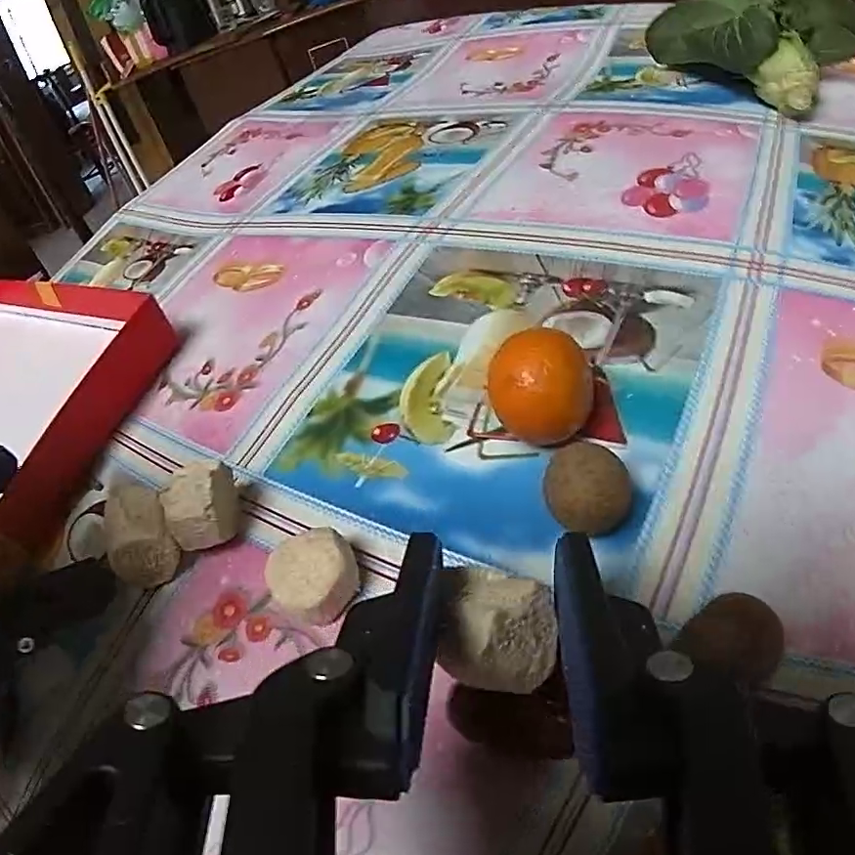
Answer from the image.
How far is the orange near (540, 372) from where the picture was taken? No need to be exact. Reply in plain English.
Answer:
The distance from the camera to the orange near (540, 372) is 16 cm.
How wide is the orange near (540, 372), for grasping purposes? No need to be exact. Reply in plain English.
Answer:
The real width of the orange near (540, 372) is roughly 3 cm.
